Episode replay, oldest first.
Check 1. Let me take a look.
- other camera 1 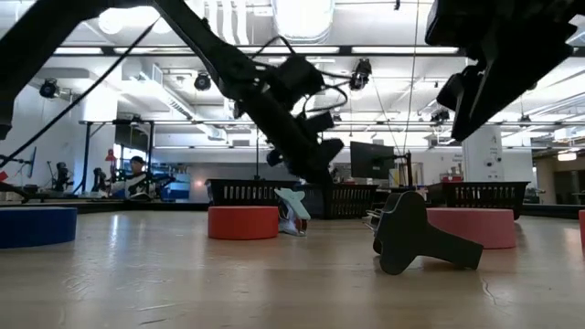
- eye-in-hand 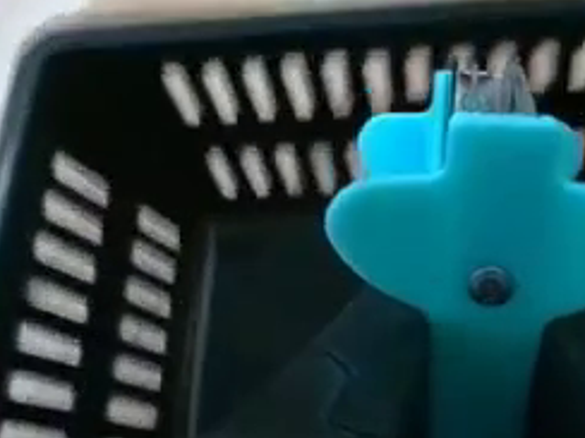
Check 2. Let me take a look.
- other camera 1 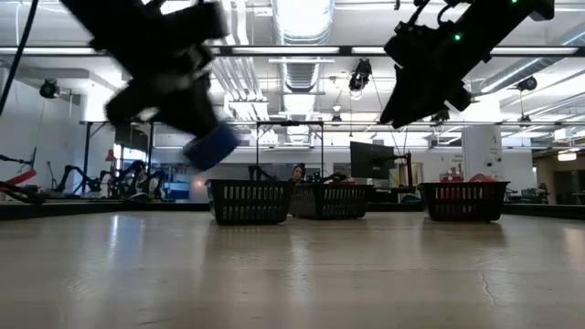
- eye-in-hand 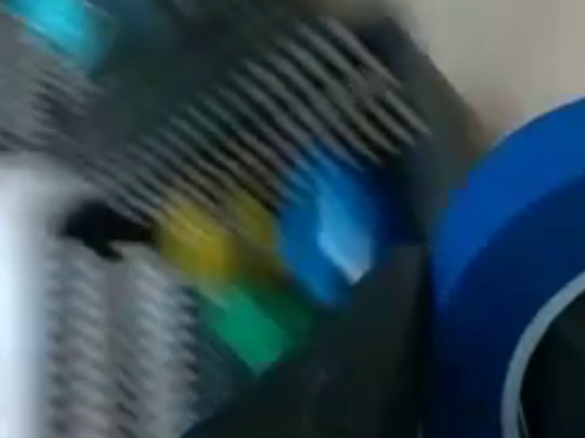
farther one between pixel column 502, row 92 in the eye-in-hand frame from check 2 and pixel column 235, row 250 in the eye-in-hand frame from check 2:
Pixel column 235, row 250 in the eye-in-hand frame from check 2
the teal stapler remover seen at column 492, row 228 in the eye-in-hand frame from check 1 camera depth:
8.1 cm
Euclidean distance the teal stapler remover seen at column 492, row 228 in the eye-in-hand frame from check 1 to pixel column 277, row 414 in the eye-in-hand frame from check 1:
3.1 cm
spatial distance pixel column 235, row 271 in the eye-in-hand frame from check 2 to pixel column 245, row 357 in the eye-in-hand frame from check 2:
2.6 cm
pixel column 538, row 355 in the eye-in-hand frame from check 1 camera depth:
8.3 cm
